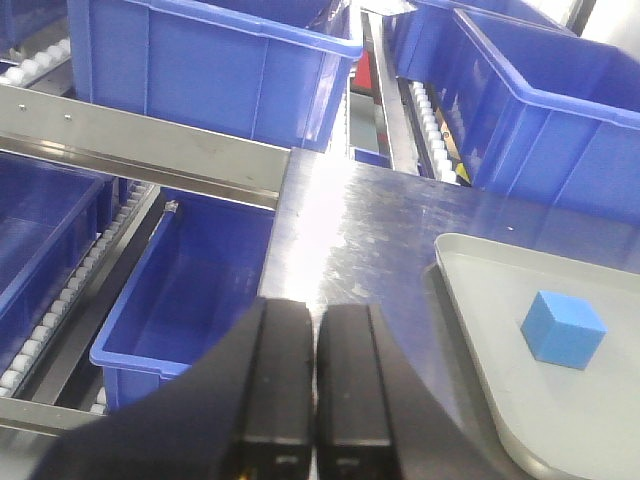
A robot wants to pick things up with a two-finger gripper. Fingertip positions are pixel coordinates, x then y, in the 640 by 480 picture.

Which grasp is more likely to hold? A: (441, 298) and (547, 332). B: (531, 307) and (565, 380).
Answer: B

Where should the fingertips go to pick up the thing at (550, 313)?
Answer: [[499, 328], [612, 364]]

